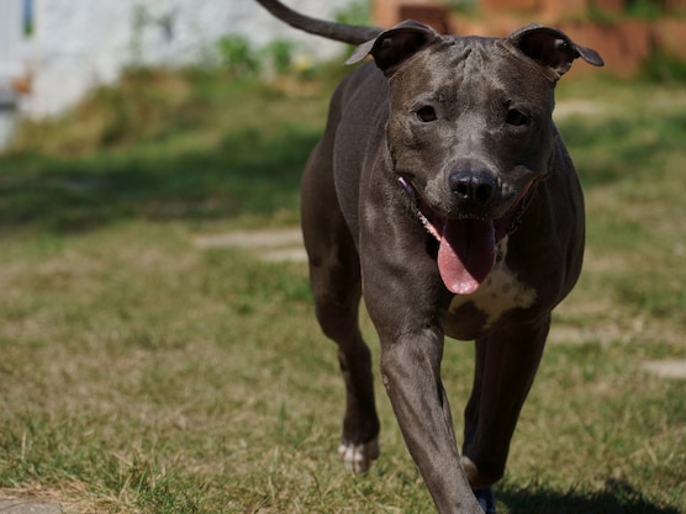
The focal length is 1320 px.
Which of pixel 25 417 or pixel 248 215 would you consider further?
pixel 248 215

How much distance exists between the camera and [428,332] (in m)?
3.60

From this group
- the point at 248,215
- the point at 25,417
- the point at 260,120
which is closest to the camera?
the point at 25,417

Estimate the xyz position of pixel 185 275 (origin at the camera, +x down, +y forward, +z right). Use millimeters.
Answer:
(113, 8026, -958)

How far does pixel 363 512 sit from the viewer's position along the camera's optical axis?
13.1ft

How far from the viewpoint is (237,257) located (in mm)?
8285

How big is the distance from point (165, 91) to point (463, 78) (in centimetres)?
1088

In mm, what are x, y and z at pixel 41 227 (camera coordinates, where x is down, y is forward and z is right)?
(-220, 9800, -2246)

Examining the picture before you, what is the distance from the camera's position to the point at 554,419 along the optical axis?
560cm

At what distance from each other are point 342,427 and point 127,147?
8686 mm

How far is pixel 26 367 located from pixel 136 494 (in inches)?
90.3

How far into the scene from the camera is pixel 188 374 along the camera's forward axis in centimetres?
606

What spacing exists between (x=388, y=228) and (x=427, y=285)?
214 mm

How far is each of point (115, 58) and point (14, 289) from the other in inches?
276

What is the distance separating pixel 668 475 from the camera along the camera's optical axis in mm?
4800

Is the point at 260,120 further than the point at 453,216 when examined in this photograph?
Yes

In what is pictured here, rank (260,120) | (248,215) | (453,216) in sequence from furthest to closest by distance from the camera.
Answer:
1. (260,120)
2. (248,215)
3. (453,216)

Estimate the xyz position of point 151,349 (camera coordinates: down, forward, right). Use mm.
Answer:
(460, 6553, -955)

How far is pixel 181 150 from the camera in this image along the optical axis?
41.3ft

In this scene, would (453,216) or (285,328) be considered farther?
(285,328)

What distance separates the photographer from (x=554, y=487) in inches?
186

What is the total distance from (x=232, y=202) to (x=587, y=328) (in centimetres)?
410

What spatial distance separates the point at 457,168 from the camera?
3330 millimetres
